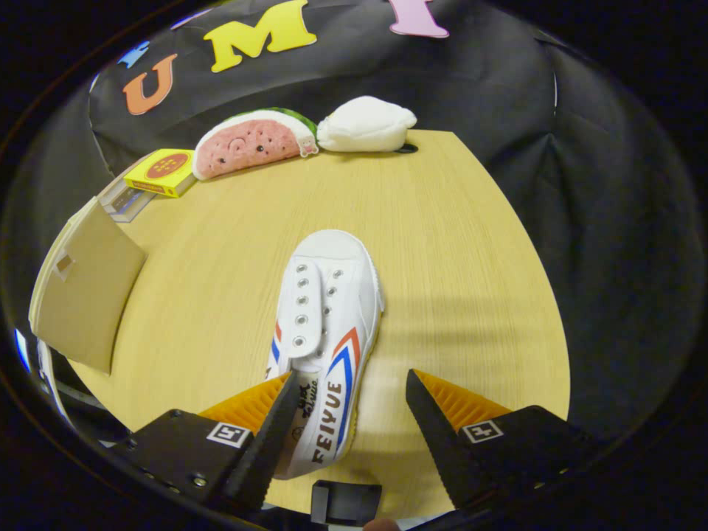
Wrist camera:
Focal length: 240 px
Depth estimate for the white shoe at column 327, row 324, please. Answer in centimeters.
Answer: It's about 16.1 centimeters away.
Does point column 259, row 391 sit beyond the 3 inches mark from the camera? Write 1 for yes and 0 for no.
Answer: 1
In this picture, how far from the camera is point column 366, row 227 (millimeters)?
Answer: 273 millimeters.
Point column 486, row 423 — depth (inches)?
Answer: It's 2.3 inches away.
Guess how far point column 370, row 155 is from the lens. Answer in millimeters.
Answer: Estimated at 421 millimeters.
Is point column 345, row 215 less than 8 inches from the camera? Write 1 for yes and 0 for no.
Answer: 0
